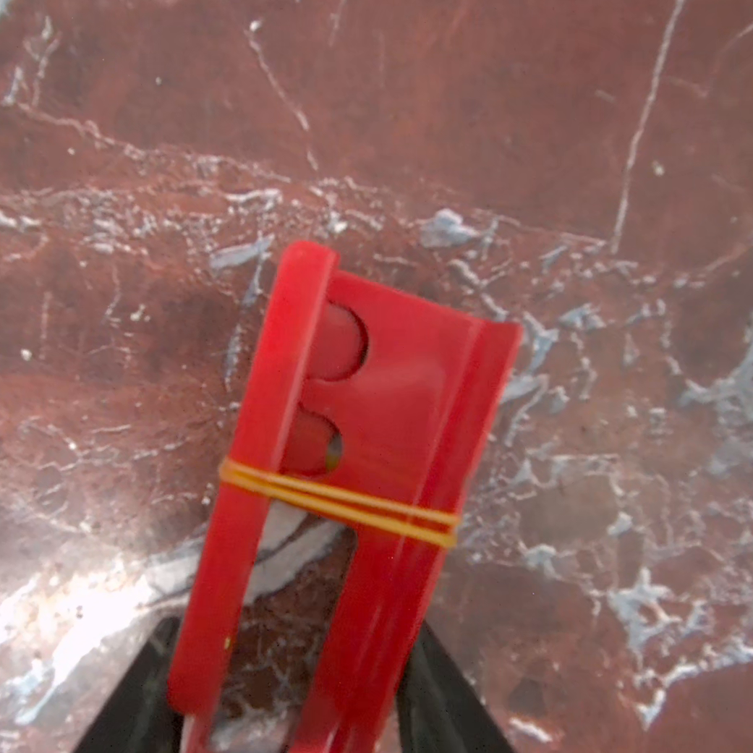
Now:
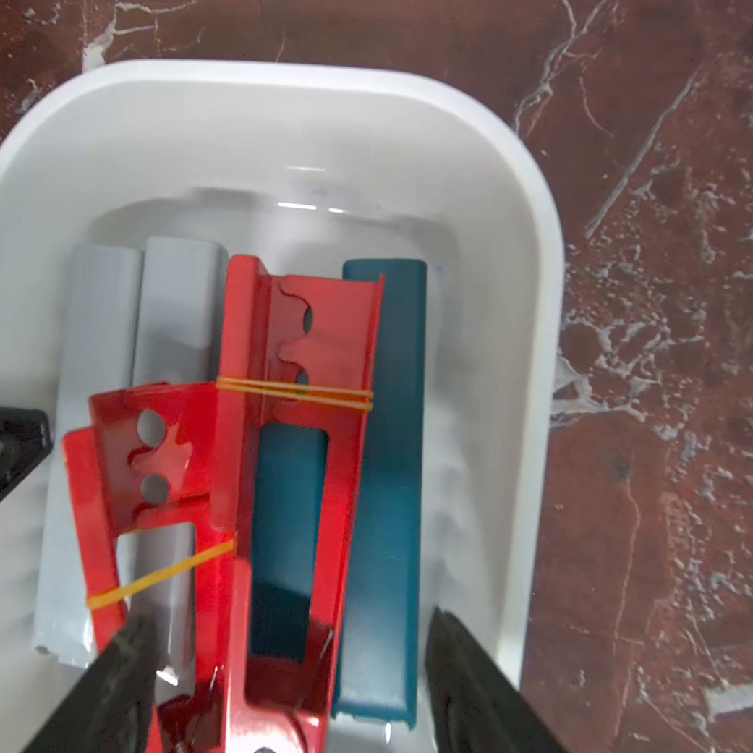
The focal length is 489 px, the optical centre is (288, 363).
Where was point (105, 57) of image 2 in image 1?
out of view
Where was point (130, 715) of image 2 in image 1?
on the gripper
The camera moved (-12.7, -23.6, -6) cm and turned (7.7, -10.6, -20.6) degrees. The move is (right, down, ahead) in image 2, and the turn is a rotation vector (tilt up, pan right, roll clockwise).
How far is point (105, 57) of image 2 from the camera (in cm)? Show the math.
Match in image 1: out of view, so can't triangulate
Estimated depth ≈ 21.7 cm
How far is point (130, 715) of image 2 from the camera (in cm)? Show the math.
Match in image 1: it moves with the camera, so can't triangulate
Estimated depth ≈ 8.0 cm
